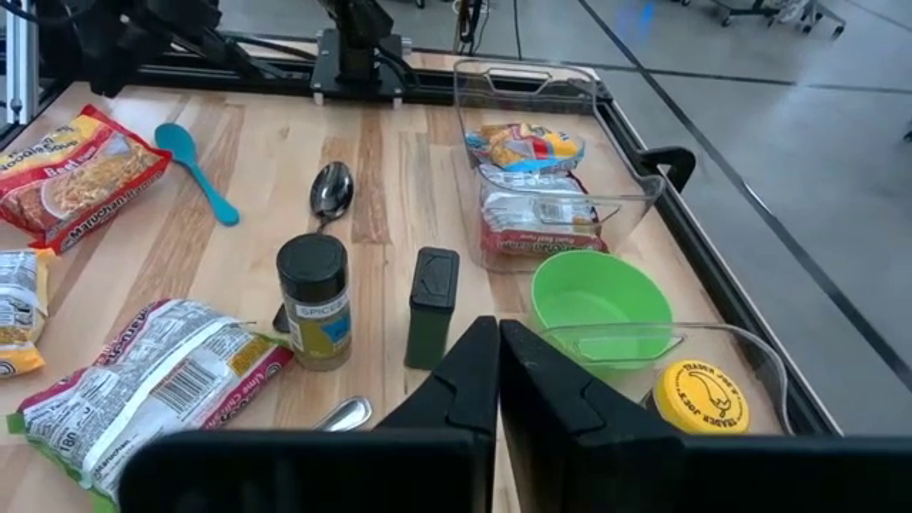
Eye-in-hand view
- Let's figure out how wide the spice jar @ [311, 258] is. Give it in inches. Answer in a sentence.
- The real width of the spice jar @ [311, 258] is roughly 1.7 in.
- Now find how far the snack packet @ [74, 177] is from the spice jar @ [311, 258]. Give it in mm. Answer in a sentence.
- distance from the spice jar @ [311, 258] to the snack packet @ [74, 177] is roughly 283 mm
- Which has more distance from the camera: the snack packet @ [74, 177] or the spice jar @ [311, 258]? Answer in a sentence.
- In terms of distance to the camera, between the spice jar @ [311, 258] and the snack packet @ [74, 177] the larger belongs to the snack packet.
